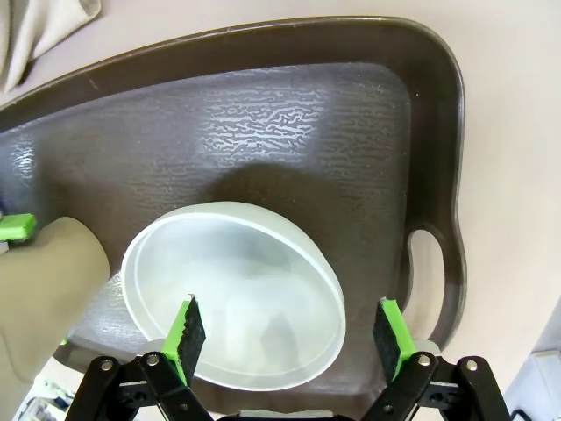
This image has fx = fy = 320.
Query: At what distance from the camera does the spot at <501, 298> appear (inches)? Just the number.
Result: 7.1
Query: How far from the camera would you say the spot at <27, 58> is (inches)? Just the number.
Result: 6.2
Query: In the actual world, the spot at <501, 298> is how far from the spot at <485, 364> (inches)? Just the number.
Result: 5.2
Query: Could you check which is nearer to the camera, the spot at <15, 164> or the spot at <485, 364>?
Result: spot at <485, 364>
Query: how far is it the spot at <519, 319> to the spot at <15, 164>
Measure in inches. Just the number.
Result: 16.6
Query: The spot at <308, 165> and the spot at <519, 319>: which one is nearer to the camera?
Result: spot at <308, 165>
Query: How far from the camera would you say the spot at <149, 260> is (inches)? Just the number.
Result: 6.4
